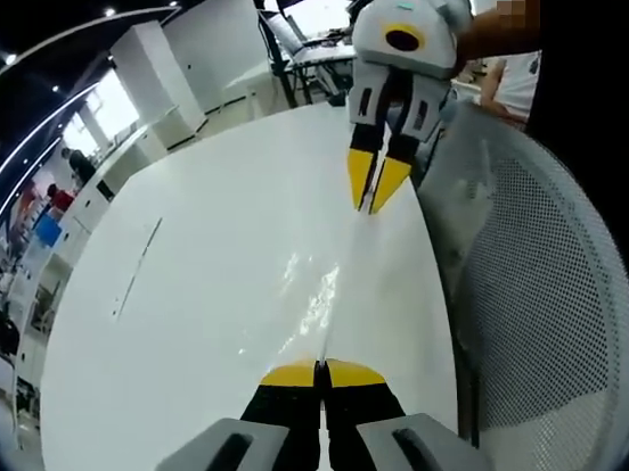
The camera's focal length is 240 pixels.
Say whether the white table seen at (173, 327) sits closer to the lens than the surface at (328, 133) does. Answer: yep
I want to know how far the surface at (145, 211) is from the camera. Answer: 623 mm
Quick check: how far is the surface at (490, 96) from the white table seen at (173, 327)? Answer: 1155 mm
